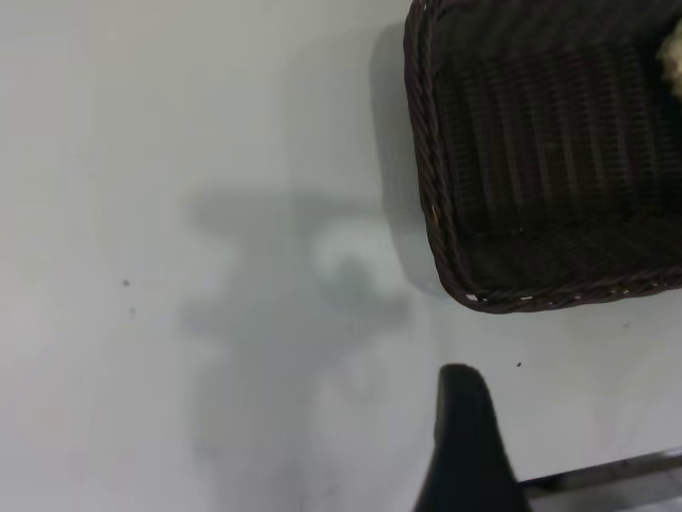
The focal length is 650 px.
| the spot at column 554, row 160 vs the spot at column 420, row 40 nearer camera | The spot at column 420, row 40. |
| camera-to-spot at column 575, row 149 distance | 48.7cm. |
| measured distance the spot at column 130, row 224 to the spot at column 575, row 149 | 33.2cm. |
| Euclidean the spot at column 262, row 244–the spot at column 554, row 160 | 22.5cm. |
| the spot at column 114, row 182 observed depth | 47.6cm. |
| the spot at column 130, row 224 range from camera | 47.8cm. |
